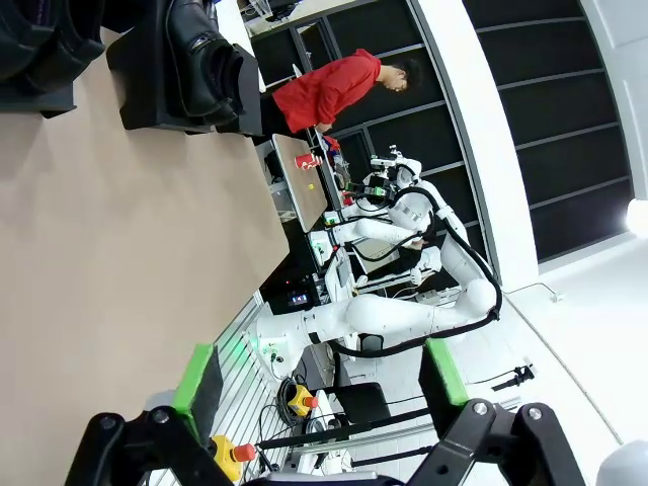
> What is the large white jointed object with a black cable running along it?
It is a robotic arm.
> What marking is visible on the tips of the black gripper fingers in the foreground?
Each black fingertip has a bright green strip along it.
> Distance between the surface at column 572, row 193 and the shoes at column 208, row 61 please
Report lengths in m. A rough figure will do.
approximately 5.2 m
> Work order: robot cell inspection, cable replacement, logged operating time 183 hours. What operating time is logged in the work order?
183 hours
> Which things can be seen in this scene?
The scene includes black shoes, a tan tabletop, white robotic arms, a person in a red top, yellow and red emergency stop buttons, and a black gripper with green strips.
